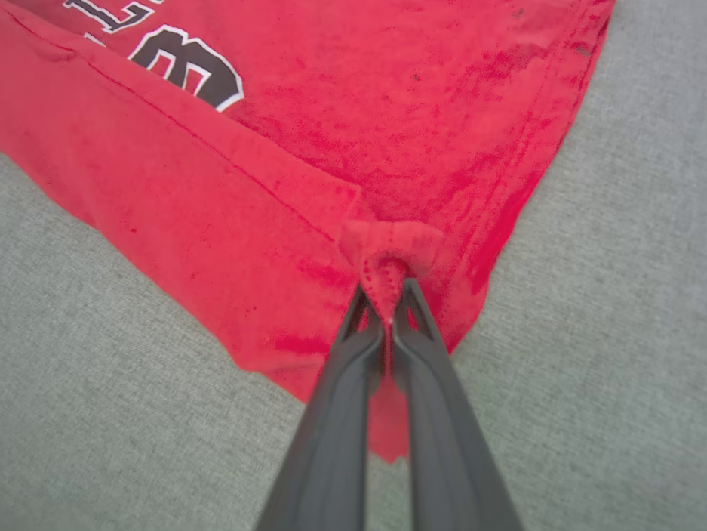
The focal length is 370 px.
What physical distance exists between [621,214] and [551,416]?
9.0 cm

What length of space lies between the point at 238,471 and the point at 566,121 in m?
0.205

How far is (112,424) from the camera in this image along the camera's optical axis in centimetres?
15.9

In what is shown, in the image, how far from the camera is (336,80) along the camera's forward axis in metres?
0.185

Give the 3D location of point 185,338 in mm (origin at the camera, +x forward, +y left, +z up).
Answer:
(161, 71, -31)

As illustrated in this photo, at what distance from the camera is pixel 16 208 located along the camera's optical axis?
0.633 feet

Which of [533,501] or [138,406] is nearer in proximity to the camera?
[533,501]

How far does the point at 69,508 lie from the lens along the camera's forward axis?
15.5 centimetres

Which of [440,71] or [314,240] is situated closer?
[314,240]

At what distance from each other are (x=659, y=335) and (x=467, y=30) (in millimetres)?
170

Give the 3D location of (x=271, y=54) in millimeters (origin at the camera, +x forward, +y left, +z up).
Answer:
(196, 43, 111)

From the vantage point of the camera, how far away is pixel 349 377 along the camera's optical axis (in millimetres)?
72

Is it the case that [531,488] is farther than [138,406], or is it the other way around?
[138,406]

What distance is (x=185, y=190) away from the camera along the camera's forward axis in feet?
0.551

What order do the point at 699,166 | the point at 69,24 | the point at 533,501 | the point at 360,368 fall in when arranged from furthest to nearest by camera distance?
1. the point at 69,24
2. the point at 699,166
3. the point at 533,501
4. the point at 360,368

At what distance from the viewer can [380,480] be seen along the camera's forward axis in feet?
0.448

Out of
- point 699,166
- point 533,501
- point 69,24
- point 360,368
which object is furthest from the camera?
point 69,24

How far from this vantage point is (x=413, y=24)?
0.194 m

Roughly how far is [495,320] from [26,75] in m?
0.265

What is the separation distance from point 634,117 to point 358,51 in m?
0.140

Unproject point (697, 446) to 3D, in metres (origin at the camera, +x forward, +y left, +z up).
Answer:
(0.122, -0.126, -0.067)

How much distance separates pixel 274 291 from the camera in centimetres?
15.3

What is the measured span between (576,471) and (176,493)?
0.152 metres
